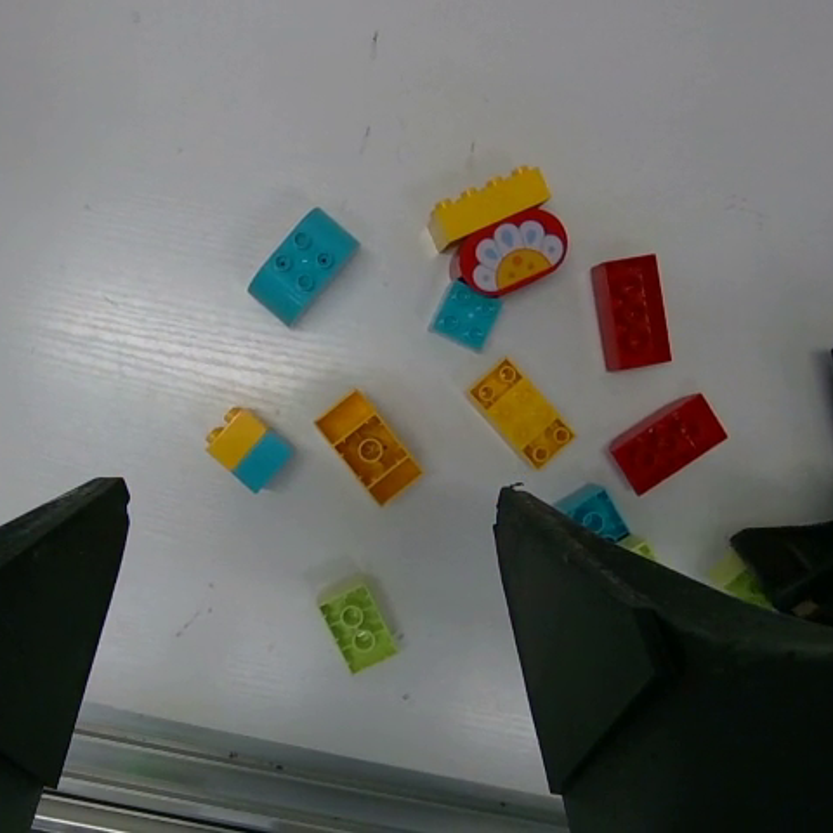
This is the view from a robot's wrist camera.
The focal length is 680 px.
Of the two ends of the x-interval covering the cyan brick seen at x=318, y=247 and the yellow brick seen at x=518, y=191, which, left or right, is set by the yellow brick seen at x=518, y=191?

right

Hauling the yellow brick seen at x=518, y=191 over to the cyan brick seen at x=318, y=247, which side of the yellow brick seen at x=518, y=191 is the trailing side, right or left?

right

